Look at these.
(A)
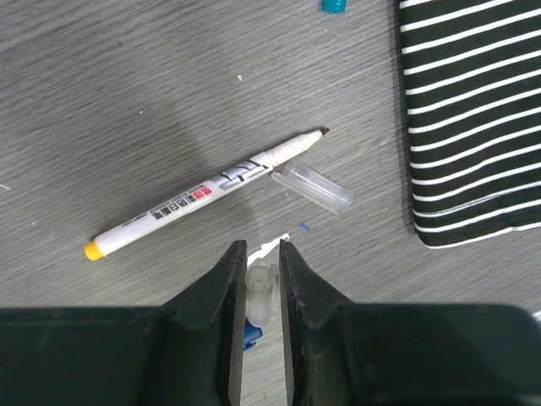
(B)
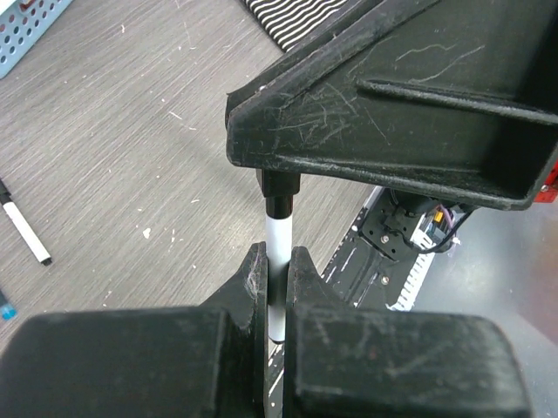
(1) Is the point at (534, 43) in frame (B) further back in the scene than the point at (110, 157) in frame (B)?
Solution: no
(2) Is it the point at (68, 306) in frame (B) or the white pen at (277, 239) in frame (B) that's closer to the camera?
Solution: the white pen at (277, 239) in frame (B)
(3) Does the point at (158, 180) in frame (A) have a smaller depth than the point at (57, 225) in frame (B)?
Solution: yes
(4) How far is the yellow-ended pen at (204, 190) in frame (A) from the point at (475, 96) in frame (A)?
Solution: approximately 145 mm
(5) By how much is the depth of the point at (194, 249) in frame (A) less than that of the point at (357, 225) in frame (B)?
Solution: 286 mm
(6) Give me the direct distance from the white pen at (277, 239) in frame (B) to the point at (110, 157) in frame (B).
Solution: approximately 333 mm
